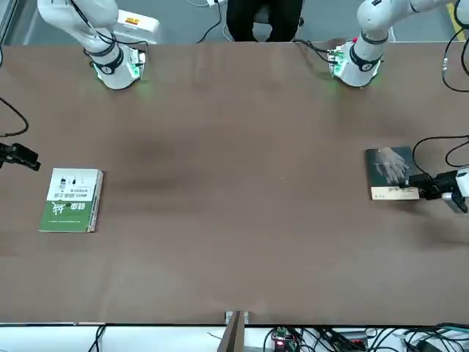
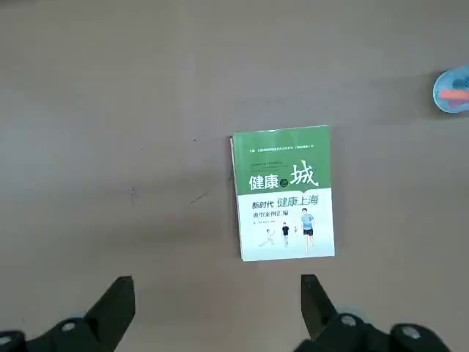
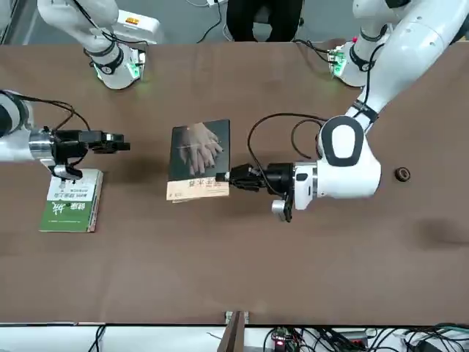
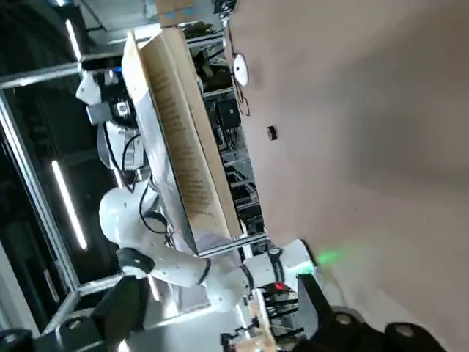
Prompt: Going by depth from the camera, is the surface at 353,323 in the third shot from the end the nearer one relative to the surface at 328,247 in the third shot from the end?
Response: yes

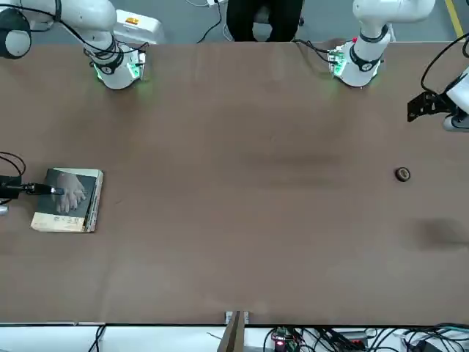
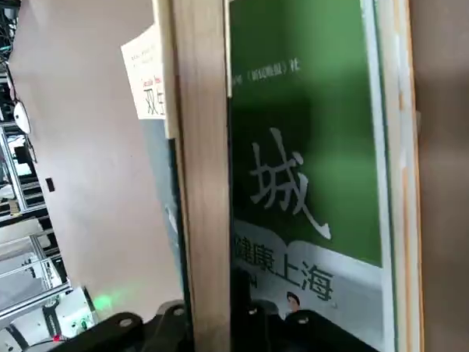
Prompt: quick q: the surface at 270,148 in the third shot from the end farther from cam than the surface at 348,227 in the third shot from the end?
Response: yes

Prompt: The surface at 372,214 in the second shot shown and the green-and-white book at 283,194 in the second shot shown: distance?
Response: about 196 mm

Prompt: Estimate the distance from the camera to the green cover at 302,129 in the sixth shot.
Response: about 125 mm

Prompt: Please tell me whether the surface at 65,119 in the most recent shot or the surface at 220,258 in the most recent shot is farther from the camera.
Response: the surface at 65,119 in the most recent shot

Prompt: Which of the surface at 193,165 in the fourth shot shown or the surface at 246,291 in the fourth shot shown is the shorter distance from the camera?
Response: the surface at 193,165 in the fourth shot shown

